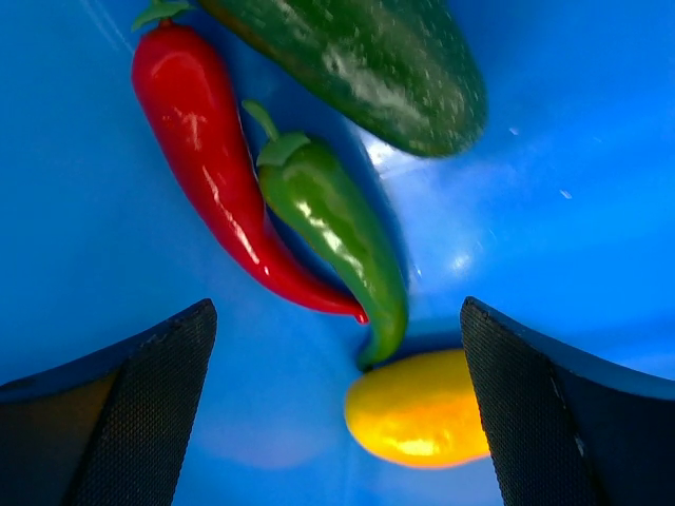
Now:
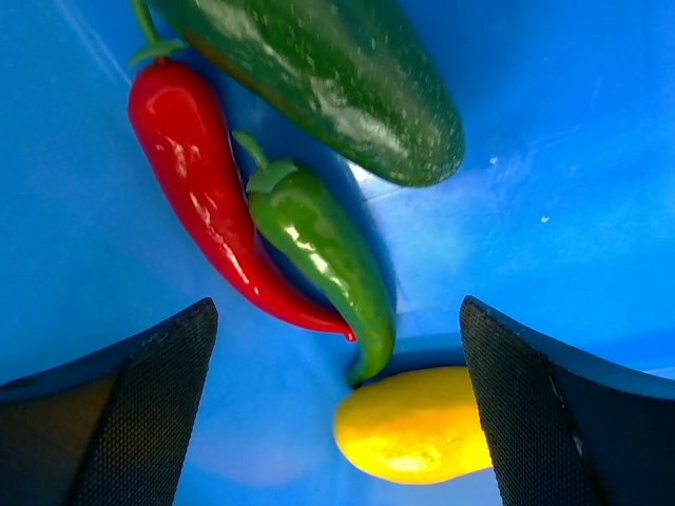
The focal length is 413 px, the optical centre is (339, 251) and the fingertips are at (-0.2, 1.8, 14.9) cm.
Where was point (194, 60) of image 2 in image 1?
[201, 23]
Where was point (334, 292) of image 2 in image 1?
[347, 272]
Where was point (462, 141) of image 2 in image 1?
[486, 107]
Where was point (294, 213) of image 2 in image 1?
[307, 188]
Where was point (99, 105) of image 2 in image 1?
[101, 74]
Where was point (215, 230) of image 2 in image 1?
[224, 206]
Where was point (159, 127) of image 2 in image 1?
[165, 95]
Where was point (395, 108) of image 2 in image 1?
[418, 69]
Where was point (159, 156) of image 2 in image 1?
[165, 127]
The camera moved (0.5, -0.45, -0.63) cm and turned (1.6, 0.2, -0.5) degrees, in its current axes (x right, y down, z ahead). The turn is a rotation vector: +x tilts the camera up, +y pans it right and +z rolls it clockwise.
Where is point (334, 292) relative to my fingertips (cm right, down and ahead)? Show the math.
Match in image 1: (347, 272)
Lens distortion: small
Corrected for the turn = (347, 272) rotated by (-1.6, -0.2, 0.5) degrees = (345, 284)
Shift in x = 345 − 334 = 11 px
Pixels from centre = 345 − 339 = 6 px
Depth = (focal length × move right − pixels from centre × move ahead) / shift = (413 × 0.5 − 6 × (-0.63)) / 11 = (206.5 − (-3.78)) / 11 = 210.28 / 11 = 19.1 cm
Right of the camera = (x − centre x) × depth / focal length = (334 − 339) × 19.1 / 413 = -0.2 cm
Down from the camera = (y − centre y) × depth / focal length = (292 − 251) × 19.1 / 413 = 1.9 cm
Offset = (right, down, depth) − fingertips = (-0.2, 1.9, 19.1) − (-0.2, 1.8, 14.9) = (0.0, 0.1, 4.2) cm
Is that point where the fingertips would close? no
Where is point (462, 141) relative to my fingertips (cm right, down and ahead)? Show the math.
Match in image 1: (486, 107)
Lens distortion: small
Corrected for the turn = (486, 107) rotated by (-1.6, -0.2, 0.5) degrees = (484, 121)
Shift in x = 484 − 462 = 22 px
Pixels from centre = 484 − 339 = 145 px
Depth = (focal length × move right − pixels from centre × move ahead) / shift = (413 × 0.5 − 145 × (-0.63)) / 22 = (206.5 − (-91.35)) / 22 = 297.85 / 22 = 13.5 cm
Right of the camera = (x − centre x) × depth / focal length = (462 − 339) × 13.5 / 413 = 4.0 cm
Down from the camera = (y − centre y) × depth / focal length = (141 − 251) × 13.5 / 413 = -3.6 cm
Offset = (right, down, depth) − fingertips = (4.0, -3.6, 13.5) − (-0.2, 1.8, 14.9) = (4.2, -5.4, -1.4) cm
Is that point where the fingertips would close? no
